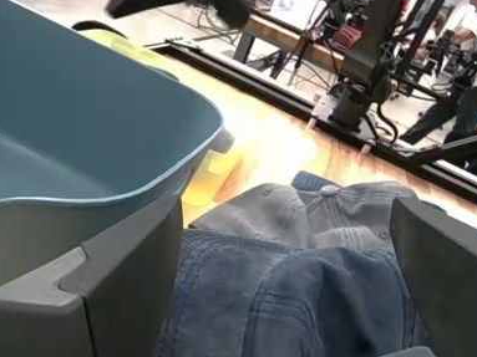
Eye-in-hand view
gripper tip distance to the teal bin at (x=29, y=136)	32.2 cm
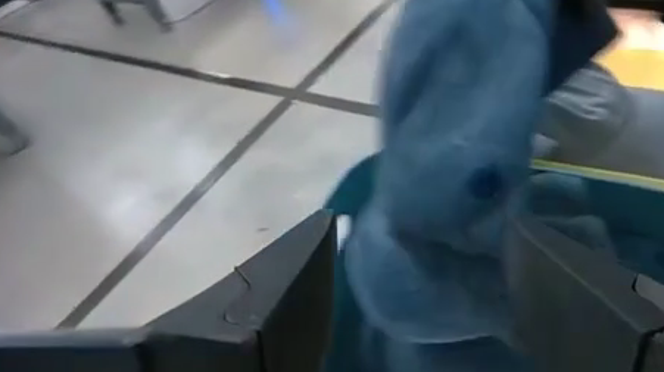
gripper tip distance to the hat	39.4 cm
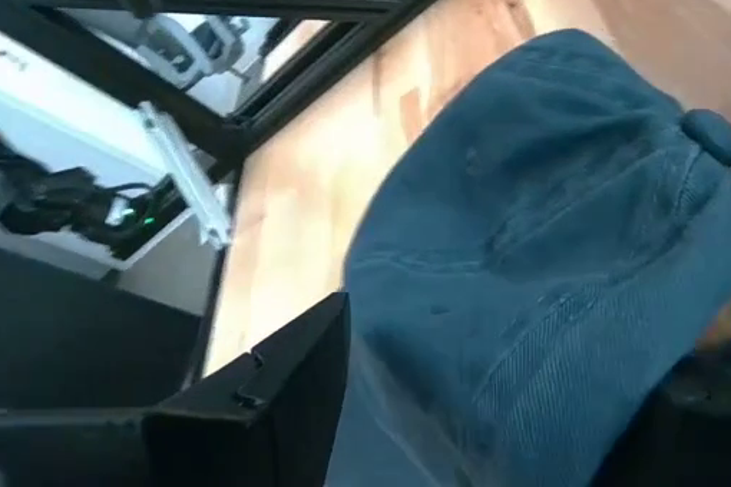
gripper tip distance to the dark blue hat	2.9 cm
